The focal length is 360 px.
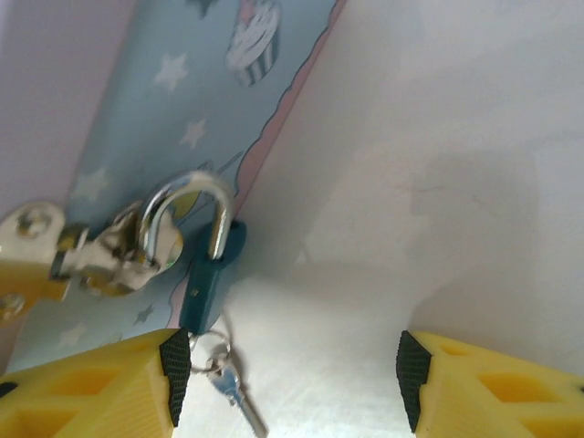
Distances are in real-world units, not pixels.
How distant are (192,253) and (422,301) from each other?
0.066 metres

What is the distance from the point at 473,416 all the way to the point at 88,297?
0.083m

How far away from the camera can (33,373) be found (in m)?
0.068

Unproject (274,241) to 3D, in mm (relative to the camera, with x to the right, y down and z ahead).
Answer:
(-5, 7, 110)

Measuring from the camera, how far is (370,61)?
3.77 inches

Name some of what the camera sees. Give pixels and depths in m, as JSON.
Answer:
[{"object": "padlock", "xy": [203, 267], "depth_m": 0.101}]

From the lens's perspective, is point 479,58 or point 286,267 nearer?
point 479,58

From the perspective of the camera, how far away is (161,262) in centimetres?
8.5

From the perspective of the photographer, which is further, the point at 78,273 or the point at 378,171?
the point at 378,171

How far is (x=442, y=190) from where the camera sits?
9.0 cm

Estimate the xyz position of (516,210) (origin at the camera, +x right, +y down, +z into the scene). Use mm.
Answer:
(53, -2, 84)

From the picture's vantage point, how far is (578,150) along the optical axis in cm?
7.8

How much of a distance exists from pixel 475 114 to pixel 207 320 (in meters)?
0.091

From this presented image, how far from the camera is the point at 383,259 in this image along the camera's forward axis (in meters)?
0.097

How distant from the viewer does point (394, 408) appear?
9.7 centimetres

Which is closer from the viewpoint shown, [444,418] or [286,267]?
[444,418]

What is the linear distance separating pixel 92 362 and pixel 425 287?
0.079 metres

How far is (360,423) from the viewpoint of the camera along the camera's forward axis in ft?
0.333
